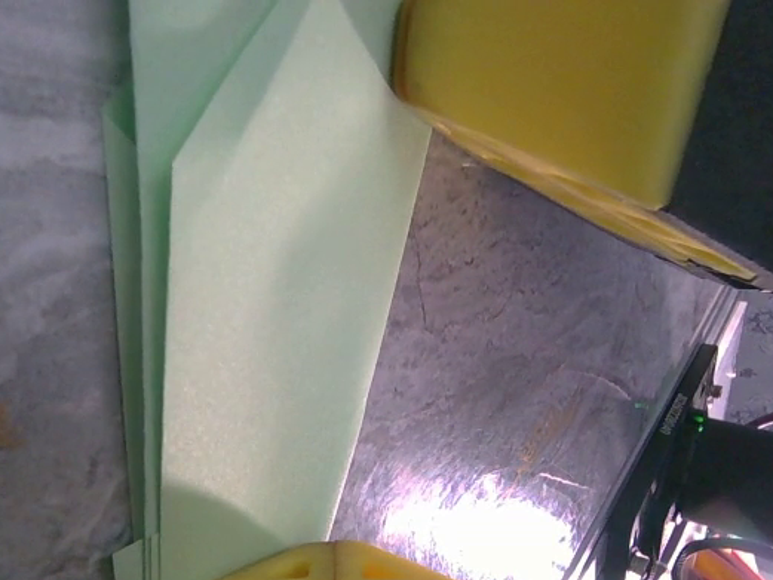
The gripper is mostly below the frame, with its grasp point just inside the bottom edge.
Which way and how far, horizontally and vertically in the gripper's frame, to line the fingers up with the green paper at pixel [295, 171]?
left by 0.2 inches, then up by 2.4 inches

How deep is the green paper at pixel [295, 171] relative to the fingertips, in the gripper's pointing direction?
0.4 inches

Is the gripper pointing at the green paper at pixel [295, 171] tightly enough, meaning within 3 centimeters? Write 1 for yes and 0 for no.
0

